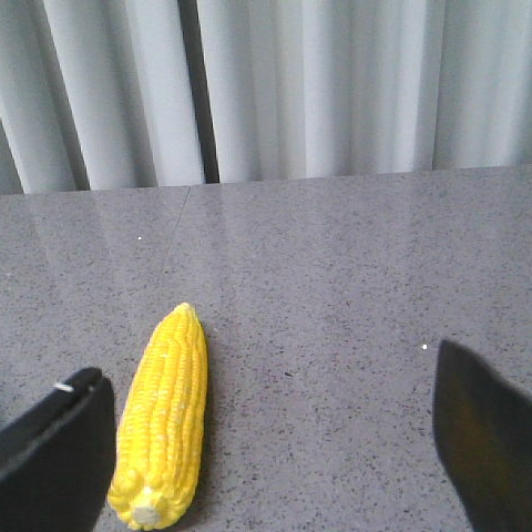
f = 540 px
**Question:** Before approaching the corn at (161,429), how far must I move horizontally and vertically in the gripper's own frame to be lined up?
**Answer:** You'd move 0.062m to the left and 0.125m down.

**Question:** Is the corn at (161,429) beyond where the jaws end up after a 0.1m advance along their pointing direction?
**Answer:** yes

